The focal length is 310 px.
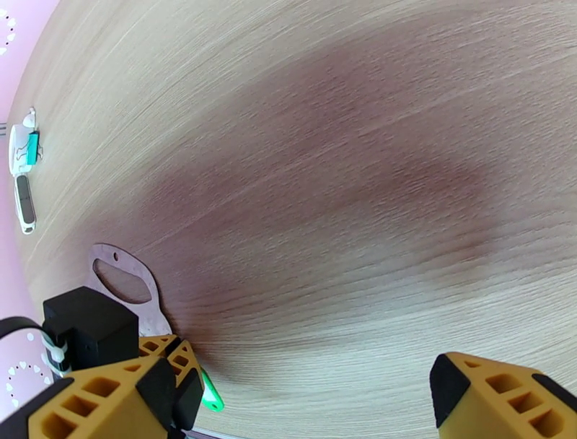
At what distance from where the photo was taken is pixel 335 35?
0.128m

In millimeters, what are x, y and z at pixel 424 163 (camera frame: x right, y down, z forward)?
(56, -28, 124)

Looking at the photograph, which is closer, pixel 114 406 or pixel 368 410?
pixel 114 406

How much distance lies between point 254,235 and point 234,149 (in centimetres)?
5.0

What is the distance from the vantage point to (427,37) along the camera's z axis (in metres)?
0.110

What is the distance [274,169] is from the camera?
15.6 cm

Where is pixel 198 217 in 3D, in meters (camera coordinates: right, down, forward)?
(-0.063, -0.006, 0.184)

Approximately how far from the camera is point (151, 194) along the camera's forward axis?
0.655 ft

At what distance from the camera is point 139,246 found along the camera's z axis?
217 mm

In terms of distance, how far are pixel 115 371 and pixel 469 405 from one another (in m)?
0.106

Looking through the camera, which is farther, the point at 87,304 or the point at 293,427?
the point at 293,427

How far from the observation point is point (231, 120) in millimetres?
161

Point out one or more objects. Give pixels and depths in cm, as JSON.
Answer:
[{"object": "green-tagged key", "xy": [210, 396], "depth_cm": 21.7}]

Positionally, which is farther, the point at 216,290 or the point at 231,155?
the point at 216,290

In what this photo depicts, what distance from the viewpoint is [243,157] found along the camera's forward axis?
0.162 meters

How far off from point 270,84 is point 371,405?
19.5 centimetres

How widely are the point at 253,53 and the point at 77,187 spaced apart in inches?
9.63

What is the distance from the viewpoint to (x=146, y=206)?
20.5 cm
